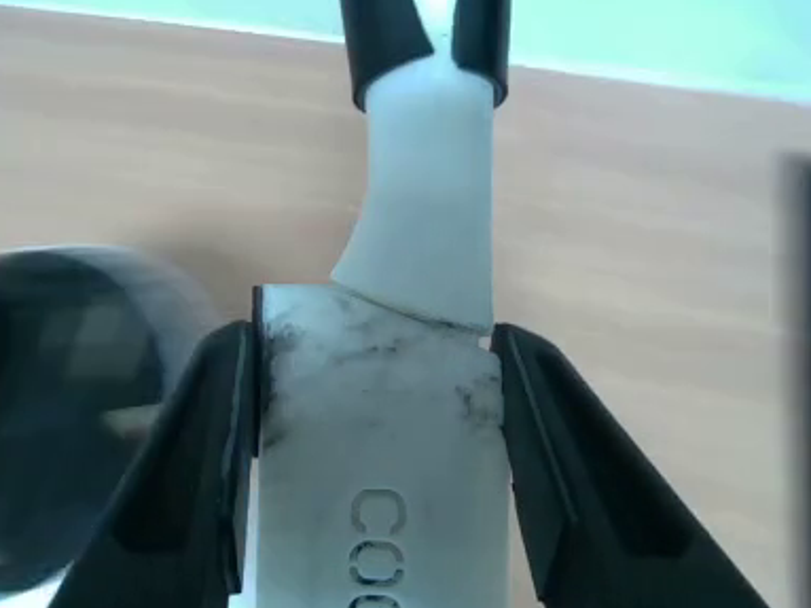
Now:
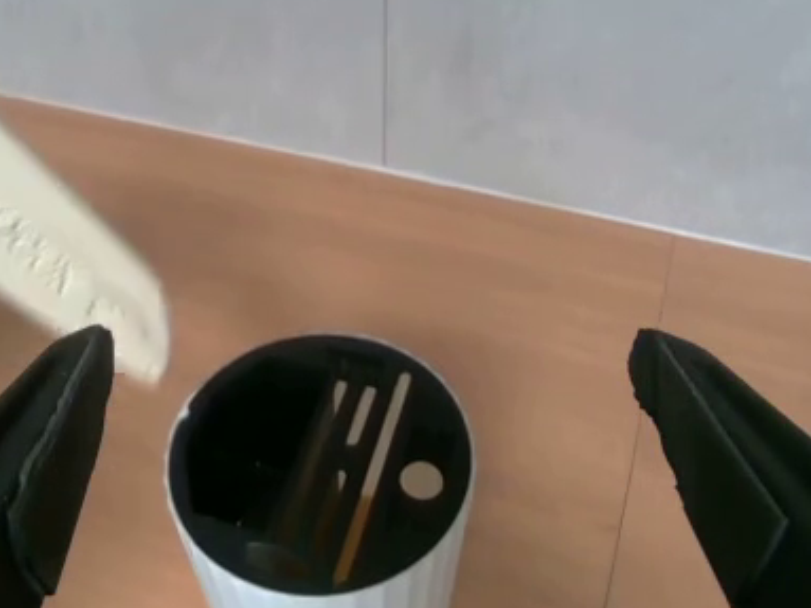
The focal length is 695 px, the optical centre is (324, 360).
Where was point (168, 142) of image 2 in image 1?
[3, 26]
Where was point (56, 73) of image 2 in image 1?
out of view
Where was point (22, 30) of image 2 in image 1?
out of view
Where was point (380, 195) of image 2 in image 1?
[246, 71]
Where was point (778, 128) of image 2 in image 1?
out of view
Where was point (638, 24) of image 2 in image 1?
out of view
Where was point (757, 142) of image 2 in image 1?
out of view
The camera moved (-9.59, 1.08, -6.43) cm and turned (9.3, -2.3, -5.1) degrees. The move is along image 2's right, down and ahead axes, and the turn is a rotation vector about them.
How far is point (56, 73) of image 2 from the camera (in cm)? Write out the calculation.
Same point in image 1: out of view, so can't triangulate
Estimated depth ≈ 93.7 cm
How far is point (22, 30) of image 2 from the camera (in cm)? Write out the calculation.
Same point in image 1: out of view, so can't triangulate
Estimated depth ≈ 90.5 cm
